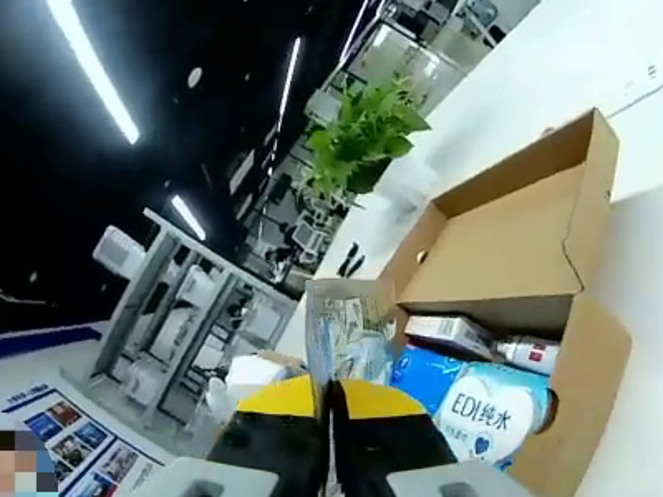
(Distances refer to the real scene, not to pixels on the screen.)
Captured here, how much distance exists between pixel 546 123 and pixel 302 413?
425mm

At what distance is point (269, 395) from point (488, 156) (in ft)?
1.674

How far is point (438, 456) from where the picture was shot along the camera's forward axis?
0.066 m

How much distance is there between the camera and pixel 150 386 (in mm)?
2083

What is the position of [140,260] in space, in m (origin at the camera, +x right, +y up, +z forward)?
(-1.321, -0.108, 2.159)

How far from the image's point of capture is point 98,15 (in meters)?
1.488

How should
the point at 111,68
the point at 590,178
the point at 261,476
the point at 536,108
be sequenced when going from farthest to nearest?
the point at 111,68 → the point at 536,108 → the point at 590,178 → the point at 261,476

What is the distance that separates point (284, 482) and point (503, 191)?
0.255 m

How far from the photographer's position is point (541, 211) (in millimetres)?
188

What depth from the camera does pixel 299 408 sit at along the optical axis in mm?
87

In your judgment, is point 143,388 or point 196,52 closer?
point 143,388

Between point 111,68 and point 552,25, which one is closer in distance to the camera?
point 552,25

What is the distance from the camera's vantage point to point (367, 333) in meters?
0.129

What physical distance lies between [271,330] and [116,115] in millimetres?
2040

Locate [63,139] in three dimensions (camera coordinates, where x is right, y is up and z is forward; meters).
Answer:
(-2.007, 0.772, 1.948)

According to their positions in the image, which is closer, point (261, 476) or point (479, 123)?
point (261, 476)

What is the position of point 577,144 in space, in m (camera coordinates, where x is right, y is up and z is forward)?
(0.166, 0.065, 0.183)

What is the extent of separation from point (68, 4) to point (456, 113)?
2.057 m

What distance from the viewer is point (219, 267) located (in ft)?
7.338

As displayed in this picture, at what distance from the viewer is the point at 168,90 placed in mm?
2758

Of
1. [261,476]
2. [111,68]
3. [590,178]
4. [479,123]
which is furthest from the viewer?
[111,68]

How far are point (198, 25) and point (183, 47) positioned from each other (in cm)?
24.1

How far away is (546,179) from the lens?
0.211m
